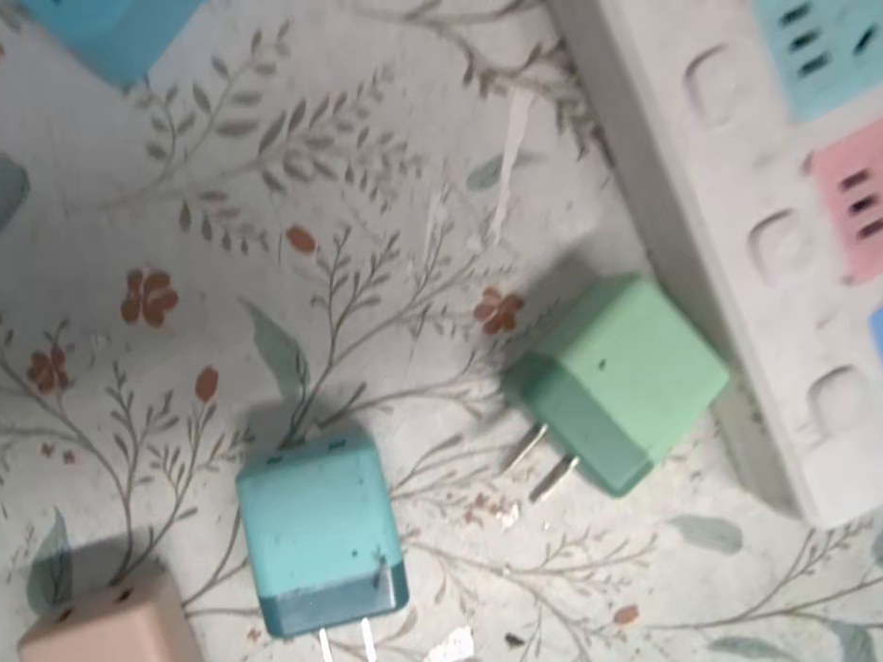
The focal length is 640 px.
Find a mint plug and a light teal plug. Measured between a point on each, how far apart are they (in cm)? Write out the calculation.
Mint plug: pixel (616, 379), depth ~ 17.0 cm
Light teal plug: pixel (316, 527), depth ~ 17.3 cm
Gap across the image ~ 8.8 cm
Depth gap = 17.3 - 17.0 = 0.3 cm
Straight-line distance = sqrt(gap across the image**2 + depth gap**2) = sqrt(8.8**2 + 0.3**2) = 8.8 cm
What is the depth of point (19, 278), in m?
0.189
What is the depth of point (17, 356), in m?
0.191
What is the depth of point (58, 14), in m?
0.153
